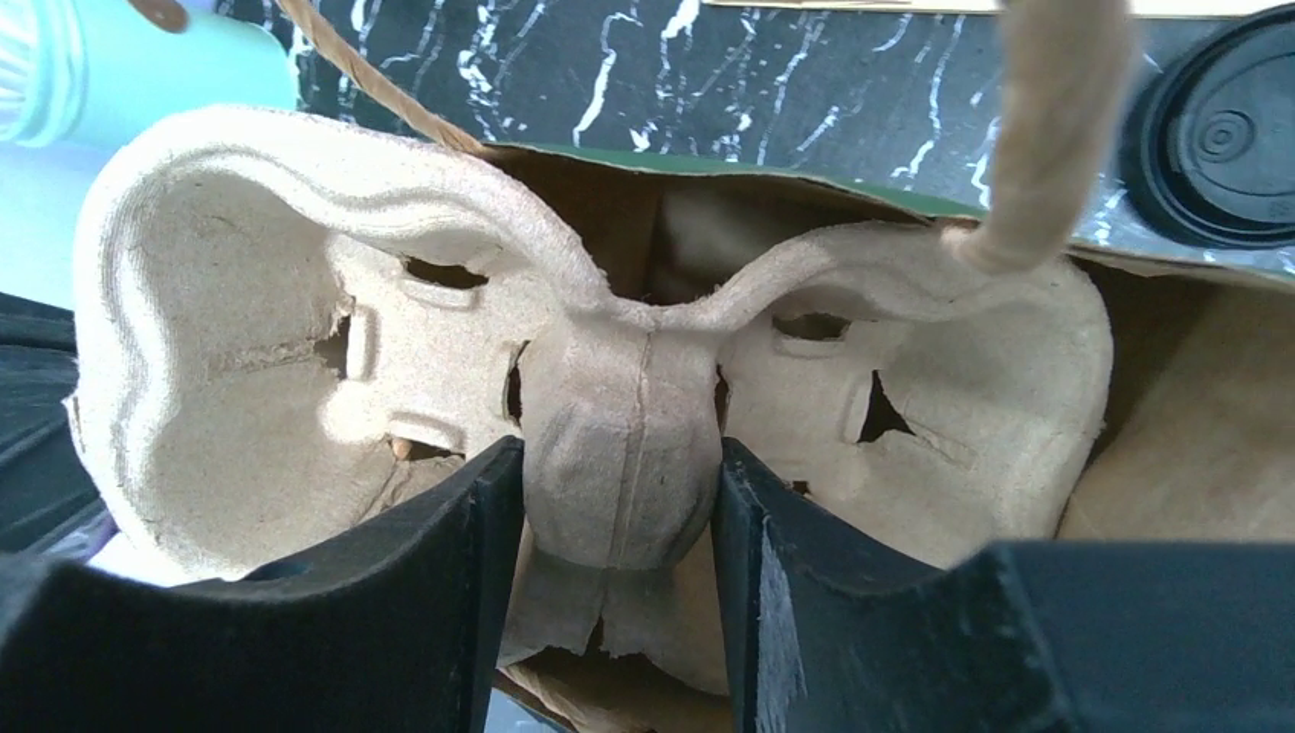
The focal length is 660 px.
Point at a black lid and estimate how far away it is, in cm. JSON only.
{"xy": [1207, 156], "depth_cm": 24.9}
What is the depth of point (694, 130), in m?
0.37
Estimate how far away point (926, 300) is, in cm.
12.7
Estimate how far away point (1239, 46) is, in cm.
24.0
